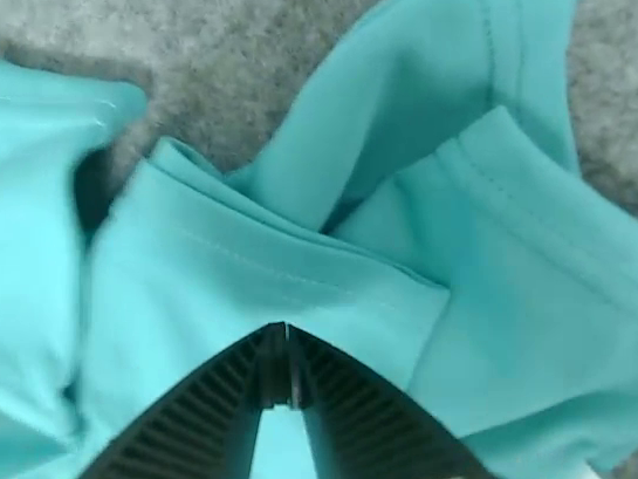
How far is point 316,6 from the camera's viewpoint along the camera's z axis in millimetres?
132

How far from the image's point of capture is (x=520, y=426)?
0.133 metres

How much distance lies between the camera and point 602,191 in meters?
0.132

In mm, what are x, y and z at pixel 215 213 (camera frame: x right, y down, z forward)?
(-24, -6, 122)

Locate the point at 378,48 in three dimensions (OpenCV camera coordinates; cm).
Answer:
(1.2, -3.9, 10.9)

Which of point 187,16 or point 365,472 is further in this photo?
point 187,16

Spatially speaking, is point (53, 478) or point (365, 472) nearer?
point (365, 472)

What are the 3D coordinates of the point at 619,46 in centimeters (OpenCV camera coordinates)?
(7.1, -4.5, 12.5)

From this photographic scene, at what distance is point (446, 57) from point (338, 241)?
0.046 m

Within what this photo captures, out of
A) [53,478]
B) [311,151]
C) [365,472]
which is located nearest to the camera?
[365,472]

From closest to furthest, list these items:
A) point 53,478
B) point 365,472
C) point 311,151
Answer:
point 365,472, point 311,151, point 53,478

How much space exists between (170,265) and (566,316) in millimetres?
94

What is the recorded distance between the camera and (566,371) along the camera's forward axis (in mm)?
127

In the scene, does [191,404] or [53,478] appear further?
[53,478]

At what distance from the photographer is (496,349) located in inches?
5.02

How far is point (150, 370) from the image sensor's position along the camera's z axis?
0.135 meters

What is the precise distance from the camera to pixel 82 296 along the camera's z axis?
13.2 centimetres

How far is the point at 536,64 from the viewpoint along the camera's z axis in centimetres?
11.5

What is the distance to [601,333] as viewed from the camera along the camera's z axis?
0.121m

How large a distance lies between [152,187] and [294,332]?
4.8 cm

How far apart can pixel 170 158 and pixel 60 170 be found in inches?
0.96

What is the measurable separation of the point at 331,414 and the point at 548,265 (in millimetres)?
59
